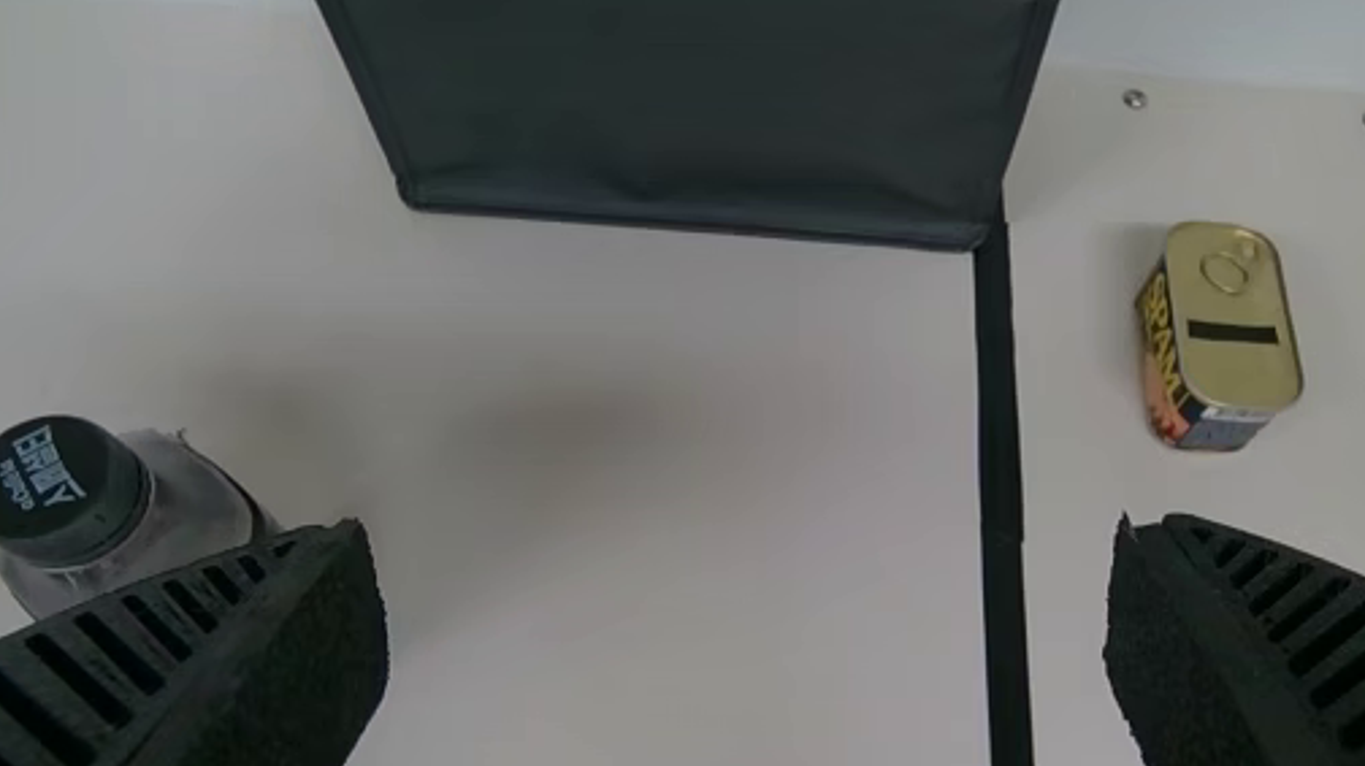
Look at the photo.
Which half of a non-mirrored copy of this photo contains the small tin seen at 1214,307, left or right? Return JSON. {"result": "right"}
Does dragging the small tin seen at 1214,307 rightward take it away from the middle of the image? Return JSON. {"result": "yes"}
